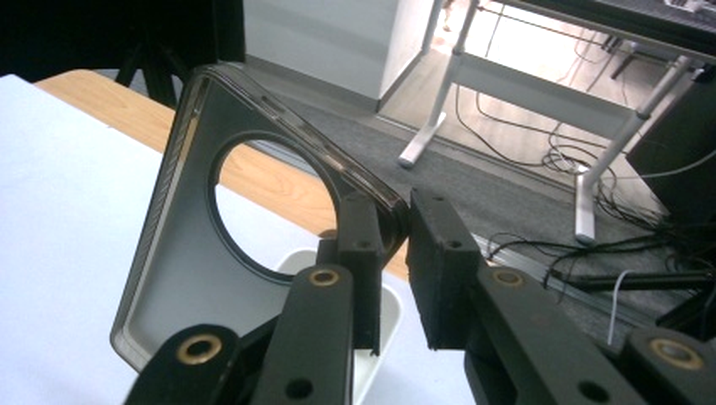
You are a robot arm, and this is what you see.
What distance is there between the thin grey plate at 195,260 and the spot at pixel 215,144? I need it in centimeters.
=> 5.3
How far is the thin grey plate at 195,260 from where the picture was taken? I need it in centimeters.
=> 14.1
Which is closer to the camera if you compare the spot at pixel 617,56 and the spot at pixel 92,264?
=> spot at pixel 92,264
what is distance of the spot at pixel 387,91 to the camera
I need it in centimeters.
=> 192.8
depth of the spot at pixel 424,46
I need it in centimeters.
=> 238.2
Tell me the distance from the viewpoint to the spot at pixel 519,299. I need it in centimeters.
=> 6.3
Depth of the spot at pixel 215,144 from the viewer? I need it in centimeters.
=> 11.2
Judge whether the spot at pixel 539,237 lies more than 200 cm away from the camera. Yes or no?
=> No.
